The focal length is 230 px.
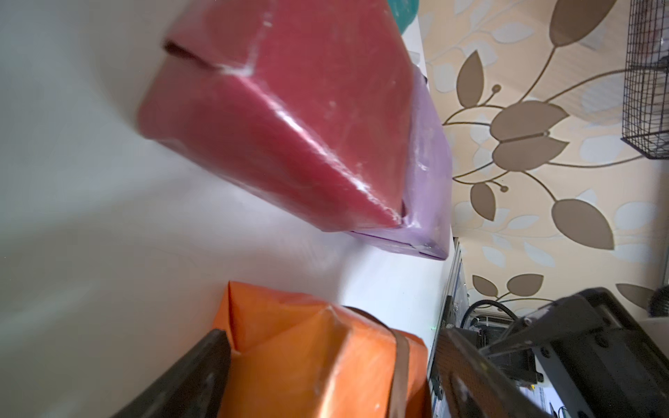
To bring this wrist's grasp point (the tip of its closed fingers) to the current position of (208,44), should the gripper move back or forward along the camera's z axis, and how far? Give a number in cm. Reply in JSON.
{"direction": "back", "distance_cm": 2.5}

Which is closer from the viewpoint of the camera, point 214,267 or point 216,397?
point 216,397

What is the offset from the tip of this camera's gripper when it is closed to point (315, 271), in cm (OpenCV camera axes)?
(-1.5, -0.2, 10.0)

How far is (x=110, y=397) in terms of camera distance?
9.5cm

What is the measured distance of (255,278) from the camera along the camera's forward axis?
0.15 metres

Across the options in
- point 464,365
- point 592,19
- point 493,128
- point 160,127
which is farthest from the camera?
point 493,128

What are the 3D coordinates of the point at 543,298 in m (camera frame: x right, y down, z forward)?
(0.605, 0.243, 0.673)

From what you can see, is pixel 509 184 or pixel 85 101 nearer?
pixel 85 101

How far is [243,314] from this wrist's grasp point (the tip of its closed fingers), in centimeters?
4.7

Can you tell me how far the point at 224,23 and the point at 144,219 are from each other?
86mm

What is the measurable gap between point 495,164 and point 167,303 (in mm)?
707

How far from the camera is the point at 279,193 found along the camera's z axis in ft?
0.43

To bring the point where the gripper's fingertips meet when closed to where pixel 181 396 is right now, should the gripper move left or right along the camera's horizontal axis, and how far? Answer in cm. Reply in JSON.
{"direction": "left", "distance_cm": 4.4}

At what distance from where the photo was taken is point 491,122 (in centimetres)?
56.5

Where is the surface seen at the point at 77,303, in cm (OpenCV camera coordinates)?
(-9.9, 3.4, 9.0)

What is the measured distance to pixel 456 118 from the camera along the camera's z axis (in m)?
0.60

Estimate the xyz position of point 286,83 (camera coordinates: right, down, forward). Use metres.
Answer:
(-0.016, -0.040, 0.080)

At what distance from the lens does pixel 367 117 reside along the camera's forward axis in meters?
0.12

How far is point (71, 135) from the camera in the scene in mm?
91

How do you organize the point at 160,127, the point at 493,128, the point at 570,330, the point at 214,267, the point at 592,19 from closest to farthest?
the point at 160,127 < the point at 214,267 < the point at 570,330 < the point at 592,19 < the point at 493,128

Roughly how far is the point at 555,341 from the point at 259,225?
25.0 centimetres

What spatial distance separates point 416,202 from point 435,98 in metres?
0.54

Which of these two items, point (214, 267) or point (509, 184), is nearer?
point (214, 267)

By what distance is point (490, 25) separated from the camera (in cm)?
49.6

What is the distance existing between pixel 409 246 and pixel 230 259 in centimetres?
15.3

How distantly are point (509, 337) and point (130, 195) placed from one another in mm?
297

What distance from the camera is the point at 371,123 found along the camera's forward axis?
0.13 metres
